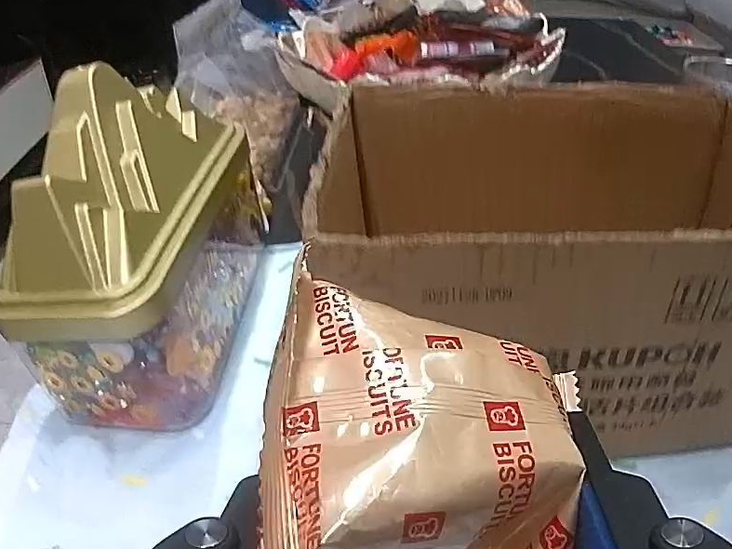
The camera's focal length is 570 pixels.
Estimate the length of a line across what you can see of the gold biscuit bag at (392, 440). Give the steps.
Real span: about 5.4 cm
Edges: (264, 432), (580, 454)
Span in pixels = sqrt((580 - 264)^2 + (454 - 432)^2) = 317 px
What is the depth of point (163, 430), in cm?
31.0
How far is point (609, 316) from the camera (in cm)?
21.6
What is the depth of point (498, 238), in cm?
19.4
